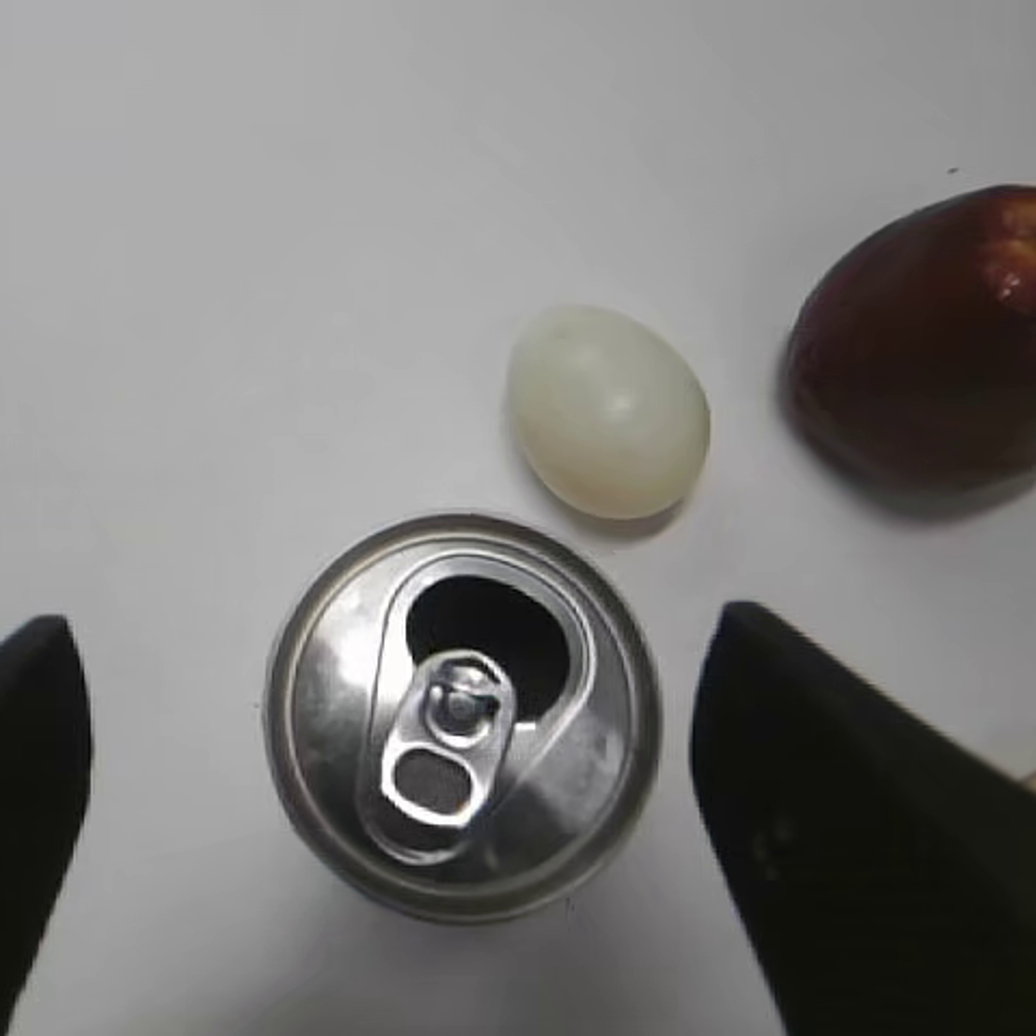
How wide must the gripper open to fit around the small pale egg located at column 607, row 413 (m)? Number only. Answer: 0.052
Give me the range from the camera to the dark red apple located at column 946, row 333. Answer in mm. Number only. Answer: 211
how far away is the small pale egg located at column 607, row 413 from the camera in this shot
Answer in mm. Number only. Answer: 228
